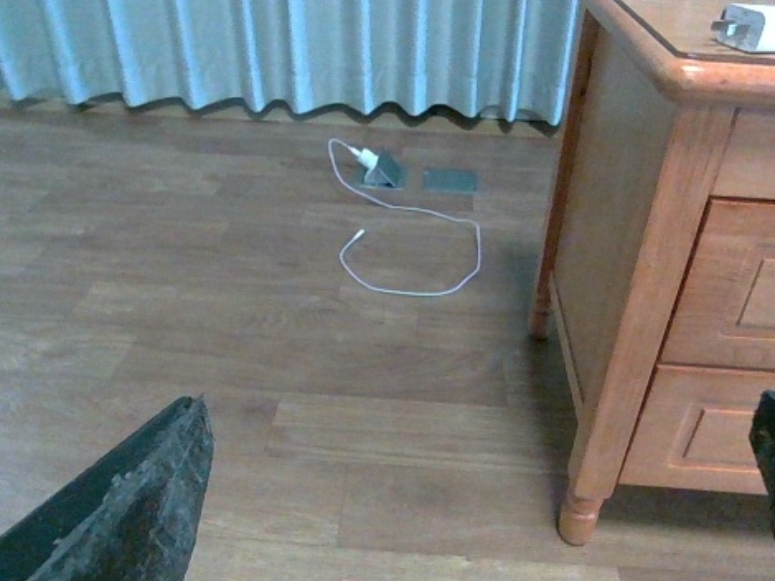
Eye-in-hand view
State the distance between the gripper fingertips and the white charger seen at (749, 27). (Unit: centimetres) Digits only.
39.8
